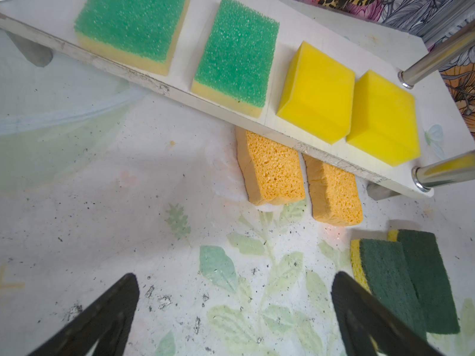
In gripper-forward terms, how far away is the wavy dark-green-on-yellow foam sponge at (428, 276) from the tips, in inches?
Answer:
4.2 in from the fingertips.
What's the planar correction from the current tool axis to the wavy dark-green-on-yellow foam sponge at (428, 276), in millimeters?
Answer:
Move the gripper 248 mm right and 139 mm down.
